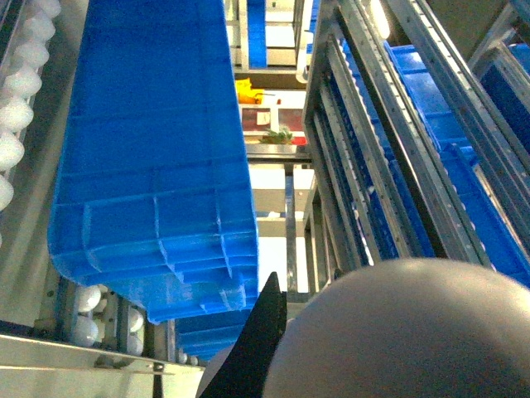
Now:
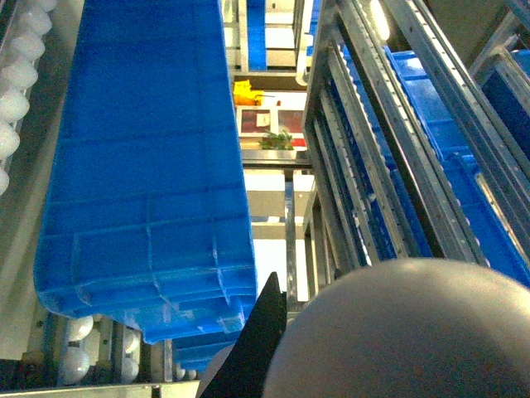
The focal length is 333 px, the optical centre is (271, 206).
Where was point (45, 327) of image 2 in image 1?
[56, 296]
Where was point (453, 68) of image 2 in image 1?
[448, 56]
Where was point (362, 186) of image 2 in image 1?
[361, 178]
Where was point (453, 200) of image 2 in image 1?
[449, 186]
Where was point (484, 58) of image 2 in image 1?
[481, 52]
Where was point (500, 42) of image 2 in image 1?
[497, 36]
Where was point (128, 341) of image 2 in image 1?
[133, 320]
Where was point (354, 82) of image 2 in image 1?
[353, 75]
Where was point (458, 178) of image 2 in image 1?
[455, 167]
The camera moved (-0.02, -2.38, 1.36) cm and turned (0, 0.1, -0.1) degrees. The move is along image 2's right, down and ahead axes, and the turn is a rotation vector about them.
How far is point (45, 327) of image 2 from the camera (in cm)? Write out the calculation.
In image 1: (56, 296)
Lens distortion: small
Without the rotation = (56, 296) rotated by (0, -0.1, 0.1) degrees = (55, 296)
Disparity in y = 296 - 327 = -31 px
Pixels from centre = 296 - 206 = 90 px
Depth = (focal length * move down - pixels from centre * move ahead) / disparity = (333 * (-2.38) - 90 * 1.36) / (-31) = (-792.54 - 122.4) / (-31) = -914.94 / (-31) = 29.5 cm
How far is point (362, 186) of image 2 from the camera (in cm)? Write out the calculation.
In image 1: (361, 178)
Lens distortion: small
Without the rotation = (361, 178) rotated by (0, -0.1, 0.1) degrees = (360, 178)
Disparity in y = 178 - 186 = -8 px, too small to triangulate
Estimated depth: about 92.4 cm
